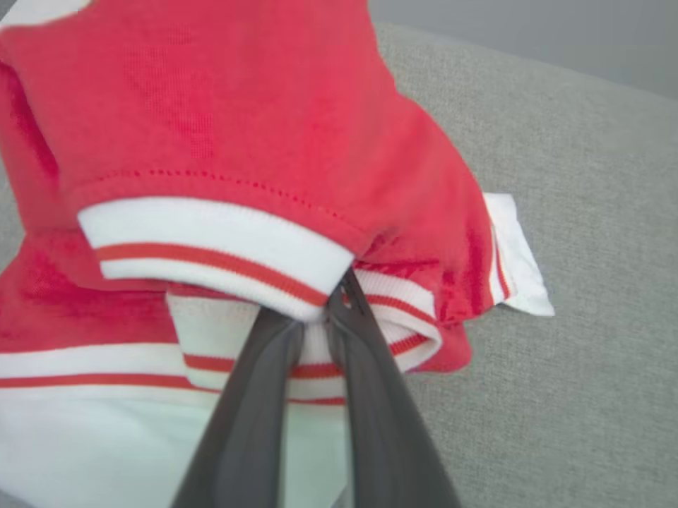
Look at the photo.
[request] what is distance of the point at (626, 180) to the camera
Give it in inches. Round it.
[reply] About 8 in.
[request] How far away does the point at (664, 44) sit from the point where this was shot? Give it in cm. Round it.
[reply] About 38 cm.
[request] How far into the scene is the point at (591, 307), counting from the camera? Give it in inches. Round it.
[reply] About 7 in.
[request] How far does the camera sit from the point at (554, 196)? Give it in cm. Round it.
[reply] About 19 cm.
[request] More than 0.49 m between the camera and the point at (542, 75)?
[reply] No.
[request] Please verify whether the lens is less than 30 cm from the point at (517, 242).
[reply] Yes.
